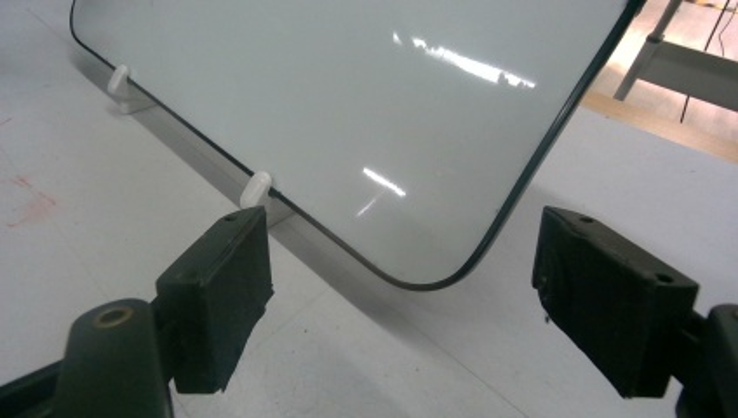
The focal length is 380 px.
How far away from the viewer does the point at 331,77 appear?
188 mm

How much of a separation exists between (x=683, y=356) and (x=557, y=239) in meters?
0.032

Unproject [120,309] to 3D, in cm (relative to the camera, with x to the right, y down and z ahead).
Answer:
(-4.2, 1.7, 6.4)

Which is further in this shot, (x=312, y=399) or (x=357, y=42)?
(x=357, y=42)

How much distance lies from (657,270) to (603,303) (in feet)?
0.041

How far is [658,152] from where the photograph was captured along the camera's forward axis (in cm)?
31.0

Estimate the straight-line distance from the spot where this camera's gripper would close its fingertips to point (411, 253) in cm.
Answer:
5.1

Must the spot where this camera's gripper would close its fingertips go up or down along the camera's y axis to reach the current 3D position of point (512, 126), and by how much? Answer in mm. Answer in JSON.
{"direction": "up", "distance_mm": 41}

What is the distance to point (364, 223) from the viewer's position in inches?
6.81

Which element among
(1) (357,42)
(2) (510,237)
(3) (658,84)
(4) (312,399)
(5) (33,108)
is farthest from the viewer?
(3) (658,84)

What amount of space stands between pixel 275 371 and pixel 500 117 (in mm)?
139

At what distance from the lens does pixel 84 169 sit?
0.239 metres

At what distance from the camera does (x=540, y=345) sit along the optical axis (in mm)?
178

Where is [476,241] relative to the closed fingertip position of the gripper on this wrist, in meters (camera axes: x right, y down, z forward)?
(0.034, 0.004, 0.038)

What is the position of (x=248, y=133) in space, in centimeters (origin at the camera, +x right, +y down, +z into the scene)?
(-6.7, -4.3, 21.0)

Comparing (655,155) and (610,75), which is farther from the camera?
(610,75)

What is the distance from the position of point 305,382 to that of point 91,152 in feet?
0.711

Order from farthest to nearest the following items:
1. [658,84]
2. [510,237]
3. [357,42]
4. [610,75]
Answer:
[610,75], [658,84], [510,237], [357,42]

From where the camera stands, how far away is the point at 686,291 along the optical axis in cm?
6.5

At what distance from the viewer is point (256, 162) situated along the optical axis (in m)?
0.206

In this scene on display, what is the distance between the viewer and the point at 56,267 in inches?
7.33

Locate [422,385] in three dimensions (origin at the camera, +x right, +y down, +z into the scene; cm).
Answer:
(2.3, 7.4, 15.9)

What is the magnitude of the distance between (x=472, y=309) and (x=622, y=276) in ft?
0.403

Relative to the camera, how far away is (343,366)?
16.2 cm

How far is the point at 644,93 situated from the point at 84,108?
6.463 feet

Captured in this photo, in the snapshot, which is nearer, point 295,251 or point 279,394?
point 279,394

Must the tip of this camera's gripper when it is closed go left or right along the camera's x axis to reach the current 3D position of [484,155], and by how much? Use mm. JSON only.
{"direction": "right", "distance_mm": 38}
